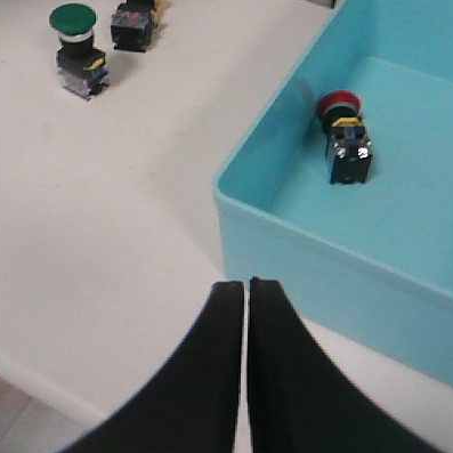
Q1. How wide is the green button at x=73, y=19 from the gripper's point of view? Use a full sentence.
A1. A grasp on the green button at x=73, y=19 requires a jaw opening of about 38 mm.

Q2. Can you tell how far the green button at x=73, y=19 is from the camera? Use a full sentence.
A2. The image puts the green button at x=73, y=19 at a depth of 477 mm.

